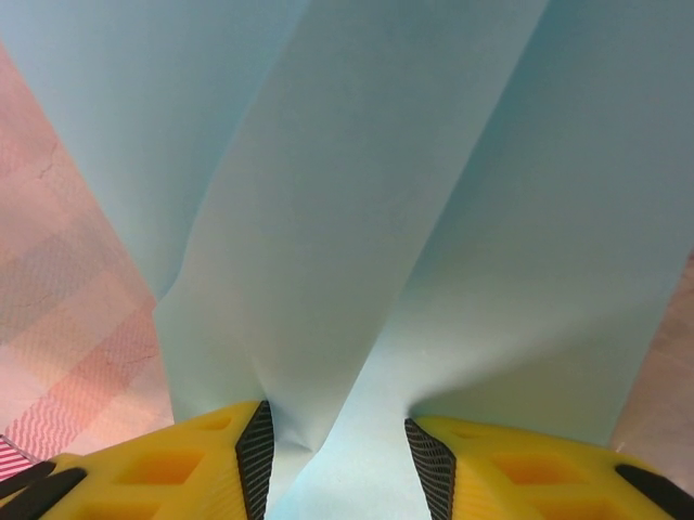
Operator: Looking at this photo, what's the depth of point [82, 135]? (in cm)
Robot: 7.3 cm.
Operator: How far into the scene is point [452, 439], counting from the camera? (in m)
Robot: 0.071 m.
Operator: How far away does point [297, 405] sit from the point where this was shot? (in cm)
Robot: 9.4 cm.
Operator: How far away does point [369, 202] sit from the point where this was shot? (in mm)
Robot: 62 mm.
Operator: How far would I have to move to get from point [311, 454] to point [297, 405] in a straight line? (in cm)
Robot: 1.9 cm.
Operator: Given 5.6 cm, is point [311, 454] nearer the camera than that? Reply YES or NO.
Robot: NO.
